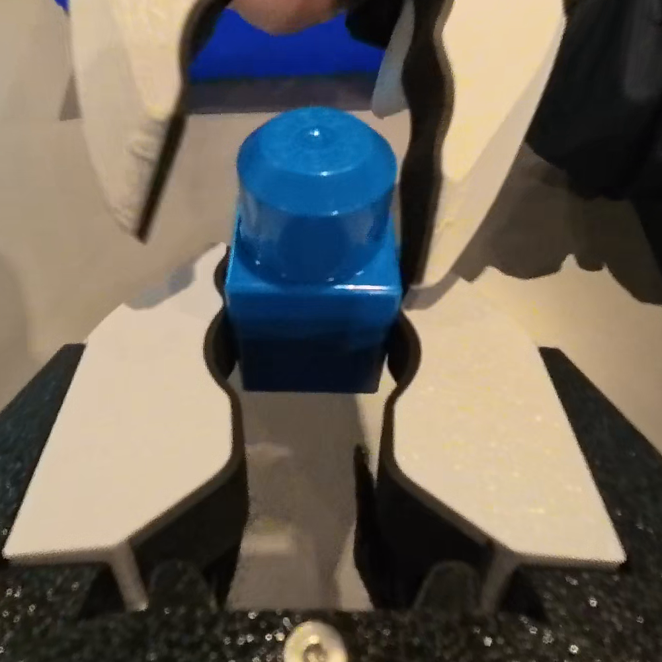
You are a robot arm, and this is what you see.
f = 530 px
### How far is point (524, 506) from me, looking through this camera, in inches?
2.8 in.

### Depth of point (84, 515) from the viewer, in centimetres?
6.7 cm.

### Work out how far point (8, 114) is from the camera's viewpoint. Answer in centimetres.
40.7 cm.

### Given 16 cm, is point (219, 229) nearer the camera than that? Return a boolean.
False

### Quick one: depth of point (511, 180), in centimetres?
35.5 cm.

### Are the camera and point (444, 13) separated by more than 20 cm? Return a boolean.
False

